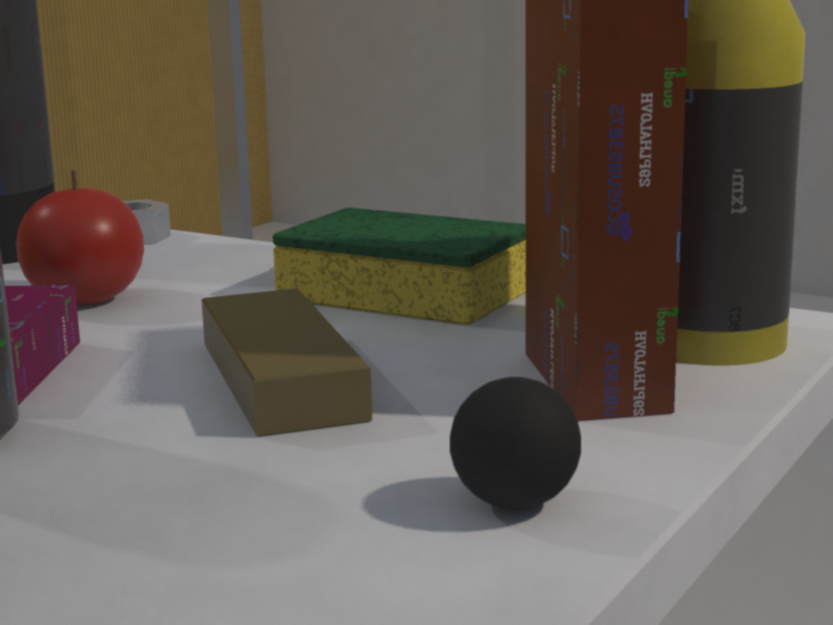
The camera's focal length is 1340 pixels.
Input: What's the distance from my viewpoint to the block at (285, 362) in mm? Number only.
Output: 515
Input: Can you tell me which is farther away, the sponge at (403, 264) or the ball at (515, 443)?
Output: sponge
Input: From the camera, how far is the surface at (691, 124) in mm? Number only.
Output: 548
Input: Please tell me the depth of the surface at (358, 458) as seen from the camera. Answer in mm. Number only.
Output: 481
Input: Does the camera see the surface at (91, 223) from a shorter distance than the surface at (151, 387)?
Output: No
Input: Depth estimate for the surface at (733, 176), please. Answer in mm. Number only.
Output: 549
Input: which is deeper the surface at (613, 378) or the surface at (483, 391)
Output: surface at (613, 378)
